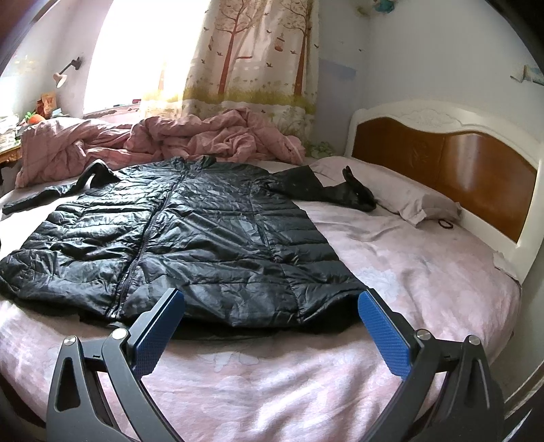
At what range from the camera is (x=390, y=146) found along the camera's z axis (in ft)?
3.31

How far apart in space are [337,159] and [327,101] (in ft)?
2.51

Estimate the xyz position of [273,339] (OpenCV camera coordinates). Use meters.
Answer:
(0.002, 0.095, 0.164)

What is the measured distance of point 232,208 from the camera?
391 millimetres

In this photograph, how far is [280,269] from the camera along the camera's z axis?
22.5 centimetres

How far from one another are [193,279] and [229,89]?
53.38 inches

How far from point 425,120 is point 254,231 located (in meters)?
1.06

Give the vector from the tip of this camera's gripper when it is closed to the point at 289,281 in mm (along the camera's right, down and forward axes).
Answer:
(17, 16, 79)

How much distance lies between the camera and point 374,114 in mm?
1128

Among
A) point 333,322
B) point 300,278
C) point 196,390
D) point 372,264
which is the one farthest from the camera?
point 372,264

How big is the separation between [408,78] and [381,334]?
56.11 inches

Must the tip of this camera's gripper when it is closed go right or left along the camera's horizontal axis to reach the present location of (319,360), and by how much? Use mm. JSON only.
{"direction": "right", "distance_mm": 39}

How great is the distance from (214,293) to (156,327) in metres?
0.10

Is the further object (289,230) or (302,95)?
(302,95)

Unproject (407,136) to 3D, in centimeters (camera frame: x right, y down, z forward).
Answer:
(73.3, -50.1, 87.2)

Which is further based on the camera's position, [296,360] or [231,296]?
[231,296]

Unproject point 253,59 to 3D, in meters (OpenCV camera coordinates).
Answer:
(-0.116, -1.086, 1.008)

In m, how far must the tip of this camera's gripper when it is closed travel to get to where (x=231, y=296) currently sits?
0.07

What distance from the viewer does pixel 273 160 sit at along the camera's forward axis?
3.489ft

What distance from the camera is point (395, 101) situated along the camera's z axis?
93.1cm

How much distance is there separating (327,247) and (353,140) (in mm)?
1389

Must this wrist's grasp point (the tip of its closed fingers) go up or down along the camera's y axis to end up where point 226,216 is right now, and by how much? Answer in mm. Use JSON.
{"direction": "up", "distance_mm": 60}

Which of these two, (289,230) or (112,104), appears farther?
(112,104)

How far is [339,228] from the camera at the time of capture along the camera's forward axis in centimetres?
40.3

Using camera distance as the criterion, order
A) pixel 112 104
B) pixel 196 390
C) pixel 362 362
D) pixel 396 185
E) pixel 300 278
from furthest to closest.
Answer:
pixel 112 104
pixel 396 185
pixel 300 278
pixel 362 362
pixel 196 390

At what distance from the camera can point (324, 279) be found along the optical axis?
224 millimetres

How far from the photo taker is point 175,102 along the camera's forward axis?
1.10 metres
